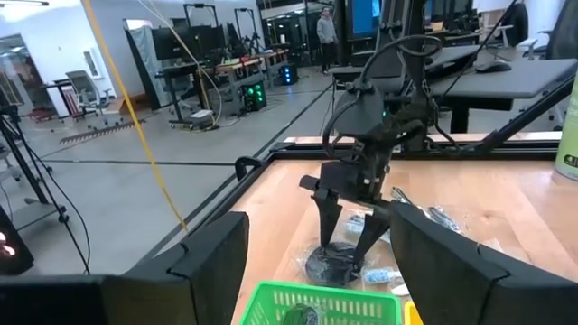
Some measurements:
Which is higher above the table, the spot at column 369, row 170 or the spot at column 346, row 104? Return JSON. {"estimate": "spot at column 346, row 104"}
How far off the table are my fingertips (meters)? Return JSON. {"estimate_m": 0.244}
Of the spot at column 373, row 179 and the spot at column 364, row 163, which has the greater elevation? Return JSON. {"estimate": "spot at column 364, row 163"}
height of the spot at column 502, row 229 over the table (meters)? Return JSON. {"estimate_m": 0.000}
